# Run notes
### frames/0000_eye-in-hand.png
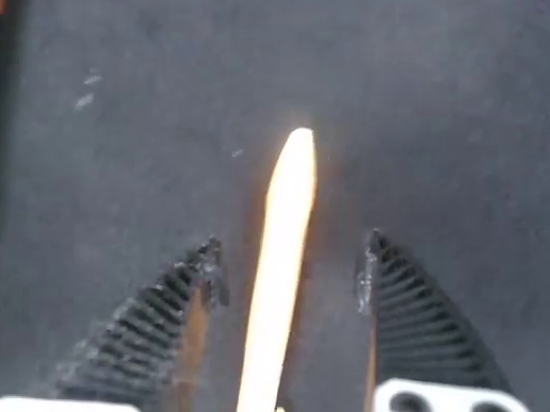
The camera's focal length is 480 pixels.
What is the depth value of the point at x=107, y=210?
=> It's 5.3 inches away.
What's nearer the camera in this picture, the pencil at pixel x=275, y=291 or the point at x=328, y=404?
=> The pencil at pixel x=275, y=291 is the nearer one.
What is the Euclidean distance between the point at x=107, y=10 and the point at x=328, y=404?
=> Around 5.3 inches.
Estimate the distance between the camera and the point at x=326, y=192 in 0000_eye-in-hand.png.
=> It's about 5.3 inches away.
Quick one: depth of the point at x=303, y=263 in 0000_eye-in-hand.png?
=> Roughly 5.6 inches from the viewpoint.
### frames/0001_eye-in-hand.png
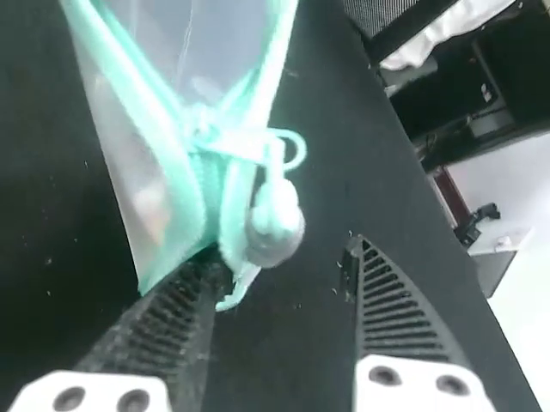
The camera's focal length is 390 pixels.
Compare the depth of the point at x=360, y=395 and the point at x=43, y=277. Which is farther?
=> The point at x=43, y=277.
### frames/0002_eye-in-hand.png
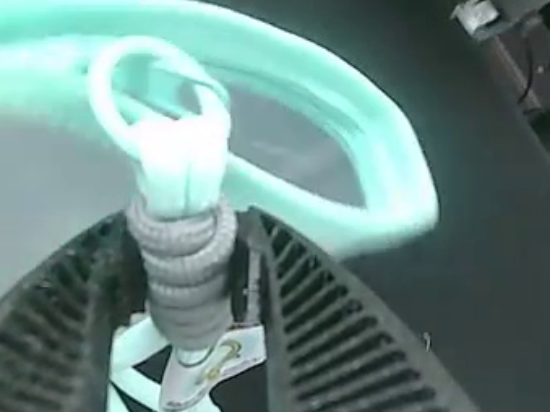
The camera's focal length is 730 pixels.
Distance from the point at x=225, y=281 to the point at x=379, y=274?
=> It comes to 11.5 inches.
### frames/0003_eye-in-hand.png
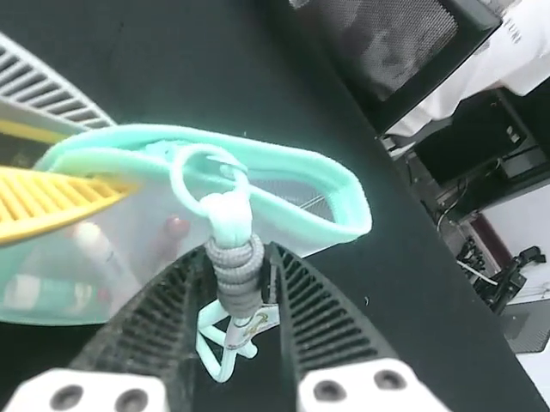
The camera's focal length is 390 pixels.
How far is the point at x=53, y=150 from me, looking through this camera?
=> Somewhere near 4.7 inches.
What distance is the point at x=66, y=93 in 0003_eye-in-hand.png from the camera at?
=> That's 4.9 inches.
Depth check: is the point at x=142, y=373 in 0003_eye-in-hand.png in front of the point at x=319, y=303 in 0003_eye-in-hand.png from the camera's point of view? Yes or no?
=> yes
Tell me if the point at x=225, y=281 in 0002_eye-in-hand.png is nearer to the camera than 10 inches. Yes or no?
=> yes
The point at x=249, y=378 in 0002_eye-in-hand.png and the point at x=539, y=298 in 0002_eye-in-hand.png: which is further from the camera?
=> The point at x=539, y=298 in 0002_eye-in-hand.png.
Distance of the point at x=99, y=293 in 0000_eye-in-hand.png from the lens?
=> Roughly 5.7 inches from the viewpoint.
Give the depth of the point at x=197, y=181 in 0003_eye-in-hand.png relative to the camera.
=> It's about 5.0 inches away.
